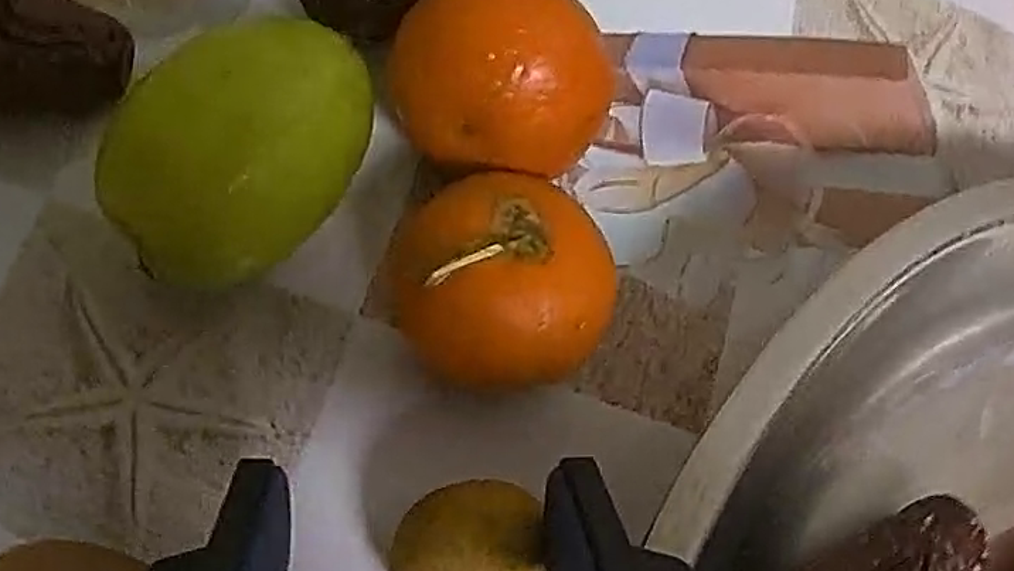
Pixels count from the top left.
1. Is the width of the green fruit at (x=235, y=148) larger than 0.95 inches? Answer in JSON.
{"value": true}
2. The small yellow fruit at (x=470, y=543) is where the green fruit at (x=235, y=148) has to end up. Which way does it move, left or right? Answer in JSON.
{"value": "right"}
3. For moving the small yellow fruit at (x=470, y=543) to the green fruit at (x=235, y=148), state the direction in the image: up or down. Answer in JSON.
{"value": "up"}
